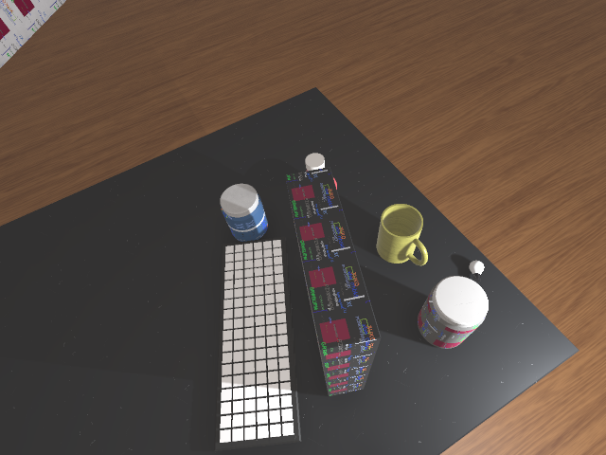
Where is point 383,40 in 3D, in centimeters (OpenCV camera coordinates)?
(52.6, -123.1, 237.0)

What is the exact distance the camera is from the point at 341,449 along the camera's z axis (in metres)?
0.533

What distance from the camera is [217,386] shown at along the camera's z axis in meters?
0.583

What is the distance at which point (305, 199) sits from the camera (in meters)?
0.422

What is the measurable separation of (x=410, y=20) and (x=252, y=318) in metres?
2.555

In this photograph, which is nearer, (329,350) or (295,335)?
(329,350)

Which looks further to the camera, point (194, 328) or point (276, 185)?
point (276, 185)

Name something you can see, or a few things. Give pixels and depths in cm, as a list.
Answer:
- box (333, 282): 36.3 cm
- jar (453, 311): 50.6 cm
- mug (402, 226): 69.7 cm

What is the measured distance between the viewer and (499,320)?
0.614 metres

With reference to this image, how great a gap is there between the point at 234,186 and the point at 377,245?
29.7 centimetres

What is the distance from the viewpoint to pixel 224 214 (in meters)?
0.677

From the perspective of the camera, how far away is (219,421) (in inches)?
21.85

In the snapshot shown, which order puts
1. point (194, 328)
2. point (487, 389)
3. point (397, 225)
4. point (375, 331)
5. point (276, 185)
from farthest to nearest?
point (276, 185) → point (397, 225) → point (194, 328) → point (487, 389) → point (375, 331)

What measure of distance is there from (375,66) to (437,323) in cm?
205.5

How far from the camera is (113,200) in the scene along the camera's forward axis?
835 mm

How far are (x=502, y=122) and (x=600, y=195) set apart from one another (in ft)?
1.866

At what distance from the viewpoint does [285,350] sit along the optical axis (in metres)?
0.601

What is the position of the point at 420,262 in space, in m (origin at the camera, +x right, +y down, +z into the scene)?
(0.208, 0.061, 0.634)
